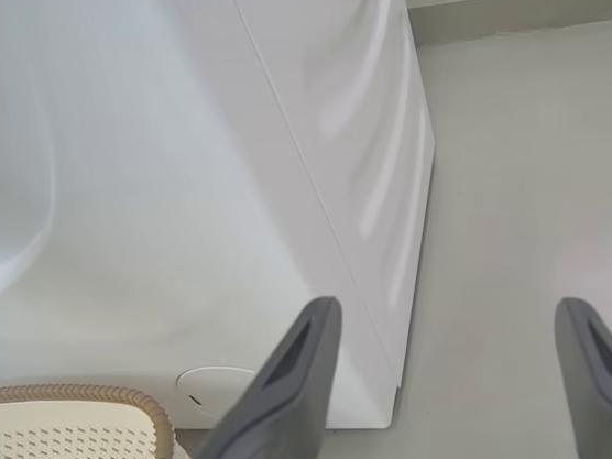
Of the machine @ column 189, row 162 and the surface at column 173, row 391, the one in front from the camera's view is the machine @ column 189, row 162.
The camera is separated from the surface at column 121, row 367 by 44.4 cm.
Between the surface at column 242, row 242 and the surface at column 80, row 268, the one that lies farther from the camera is the surface at column 80, row 268.
The camera is separated from the surface at column 408, row 134 by 55.8 cm.
